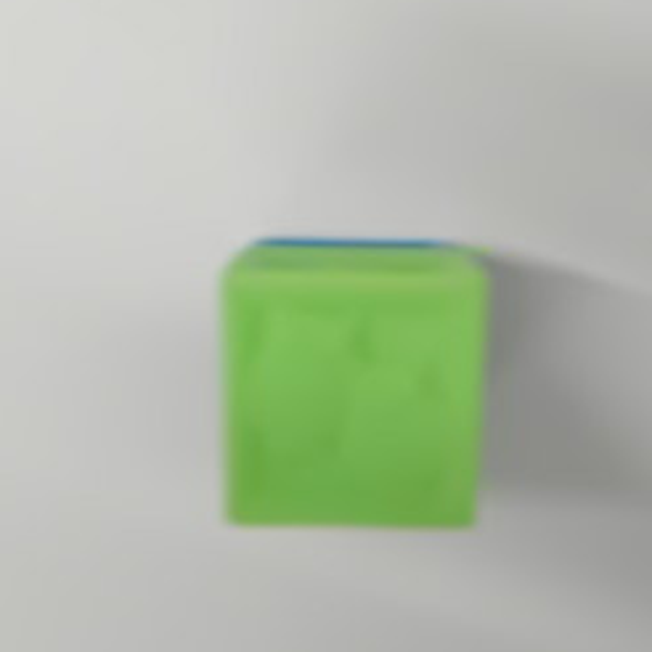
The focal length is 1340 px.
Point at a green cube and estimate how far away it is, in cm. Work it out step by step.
Pixel: (351, 337)
Edge pixels: (227, 381), (482, 386)
Apparent size = √((482 − 227)² + (386 − 381)²) = 255 px
True size ≈ 5.2 cm
Distance from the camera = focal length × true size / apparent size = 1340 × 5.2 / 255 = 27.3 cm
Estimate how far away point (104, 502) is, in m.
0.390
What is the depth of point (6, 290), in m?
0.373
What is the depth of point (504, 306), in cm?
37.3
